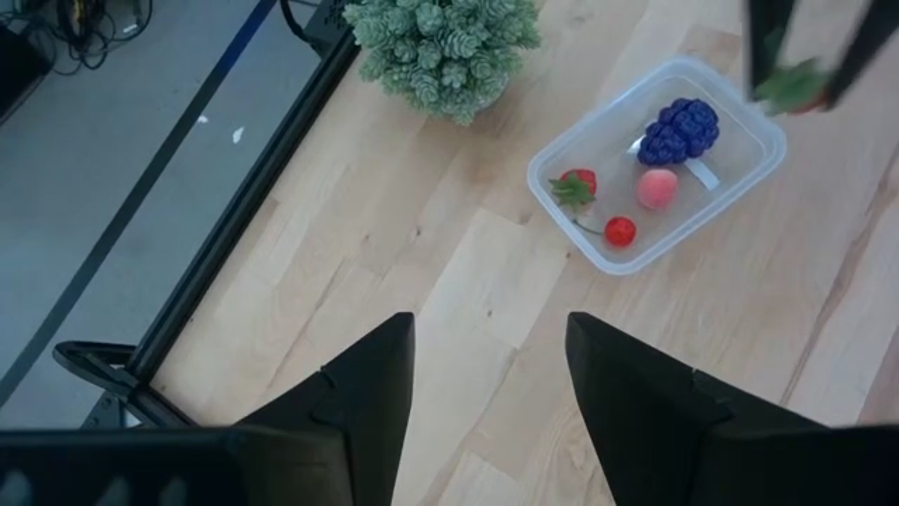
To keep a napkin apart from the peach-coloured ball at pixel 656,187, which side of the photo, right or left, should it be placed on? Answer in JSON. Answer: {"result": "left"}
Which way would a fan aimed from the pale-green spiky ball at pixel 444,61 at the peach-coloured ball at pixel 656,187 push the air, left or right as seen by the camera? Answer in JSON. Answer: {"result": "right"}
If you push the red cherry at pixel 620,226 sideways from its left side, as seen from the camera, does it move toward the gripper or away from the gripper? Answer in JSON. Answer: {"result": "away from the gripper"}
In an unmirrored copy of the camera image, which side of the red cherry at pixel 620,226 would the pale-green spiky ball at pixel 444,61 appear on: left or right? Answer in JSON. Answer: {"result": "left"}
